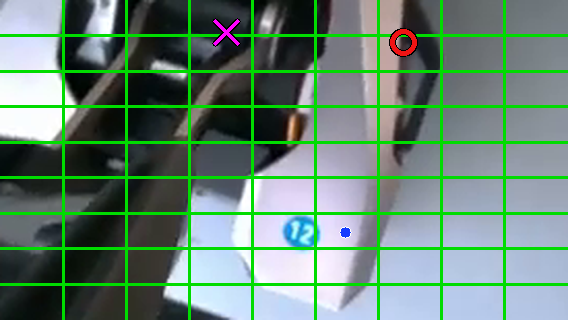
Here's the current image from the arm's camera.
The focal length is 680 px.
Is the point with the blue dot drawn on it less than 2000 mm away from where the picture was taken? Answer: yep
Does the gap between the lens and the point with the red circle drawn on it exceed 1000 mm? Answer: nope
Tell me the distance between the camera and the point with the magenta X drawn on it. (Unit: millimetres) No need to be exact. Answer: 855
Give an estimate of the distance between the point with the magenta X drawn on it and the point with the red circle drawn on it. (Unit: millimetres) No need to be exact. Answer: 218
